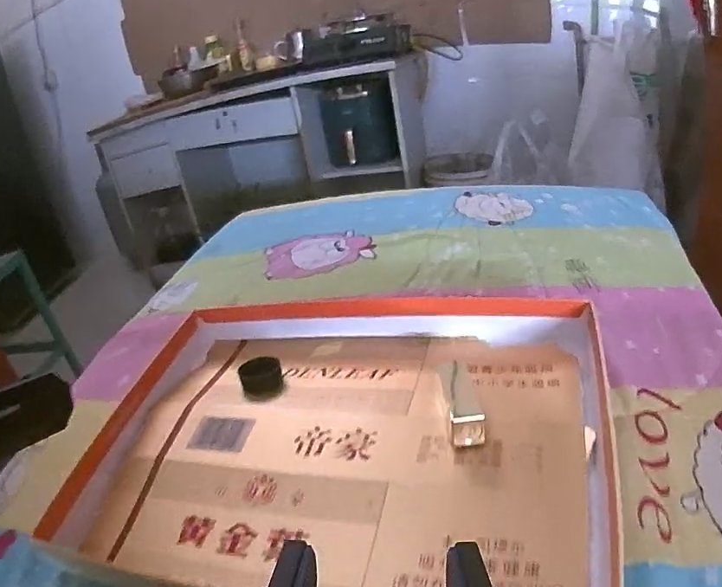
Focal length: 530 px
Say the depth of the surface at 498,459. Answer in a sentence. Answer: Relative to the camera, the surface at 498,459 sits at a depth of 26.3 centimeters.
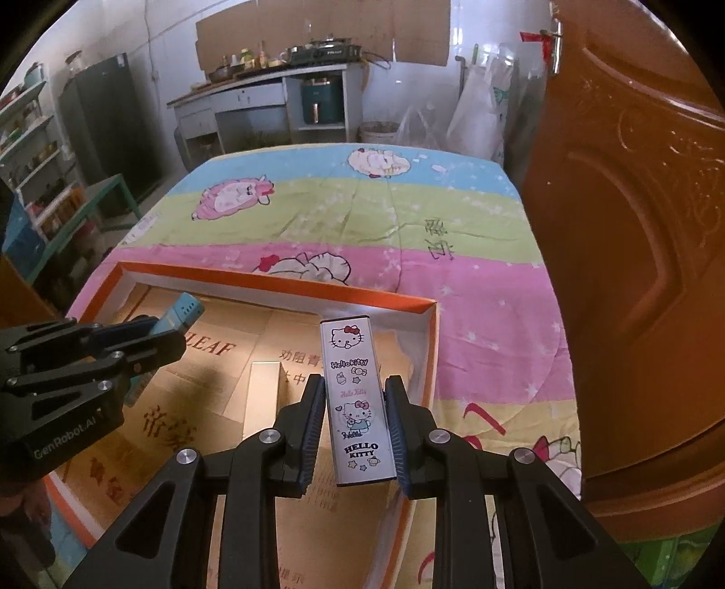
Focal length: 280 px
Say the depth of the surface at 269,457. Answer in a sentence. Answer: Relative to the camera, the surface at 269,457 sits at a depth of 7.1 centimeters.
